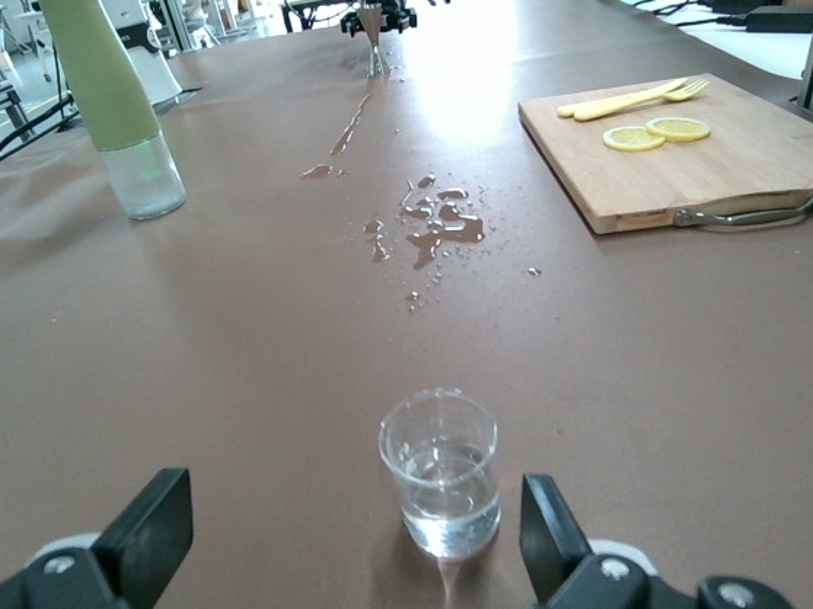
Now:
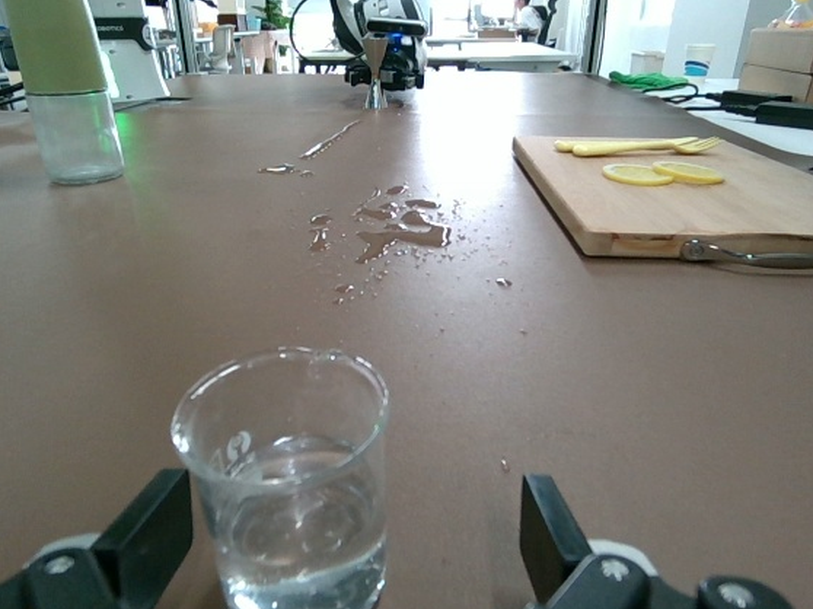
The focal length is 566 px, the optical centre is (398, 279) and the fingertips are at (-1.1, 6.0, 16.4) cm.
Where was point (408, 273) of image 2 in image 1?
[458, 273]
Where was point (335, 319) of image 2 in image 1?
[414, 327]
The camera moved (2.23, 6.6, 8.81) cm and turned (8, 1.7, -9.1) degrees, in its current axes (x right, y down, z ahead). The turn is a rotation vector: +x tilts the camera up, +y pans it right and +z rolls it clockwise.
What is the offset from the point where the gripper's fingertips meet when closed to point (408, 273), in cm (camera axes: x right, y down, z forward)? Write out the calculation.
Same point in image 1: (458, 273)
Lens distortion: small
With the camera's turn undone = (458, 273) rotated by (-8, -1.7, 9.1) degrees = (435, 360)
Disparity in y = 360 - 273 = 87 px
Pixels from centre = 360 - 279 = 81 px
Depth = (focal length * move down - pixels from centre * move ahead) / disparity = (566 * 6.6 - 81 * 8.81) / 87 = (3735.6 - 713.61) / 87 = 3021.99 / 87 = 34.7 cm
Right of the camera = (x - centre x) * depth / focal length = (408 - 398) * 34.7 / 566 = 0.6 cm
Down from the camera = (y - centre y) * depth / focal length = (273 - 279) * 34.7 / 566 = -0.4 cm
Offset = (right, down, depth) - fingertips = (0.6, -0.4, 34.7) - (-1.1, 6.0, 16.4) = (1.7, -6.4, 18.3) cm
Between the fingers? no
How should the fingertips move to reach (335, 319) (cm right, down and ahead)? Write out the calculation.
Same point in image 1: (414, 327)
Lens distortion: small
With the camera's turn undone = (414, 327) rotated by (-8, -1.7, 9.1) degrees = (383, 408)
Disparity in y = 408 - 319 = 89 px
Pixels from centre = 408 - 279 = 129 px
Depth = (focal length * move down - pixels from centre * move ahead) / disparity = (566 * 6.6 - 129 * 8.81) / 89 = (3735.6 - 1136.49) / 89 = 2599.11 / 89 = 29.2 cm
Right of the camera = (x - centre x) * depth / focal length = (335 - 398) * 29.2 / 566 = -3.3 cm
Down from the camera = (y - centre y) * depth / focal length = (319 - 279) * 29.2 / 566 = 2.1 cm
Offset = (right, down, depth) - fingertips = (-3.3, 2.1, 29.2) - (-1.1, 6.0, 16.4) = (-2.2, -3.9, 12.8) cm
Between the fingers? no
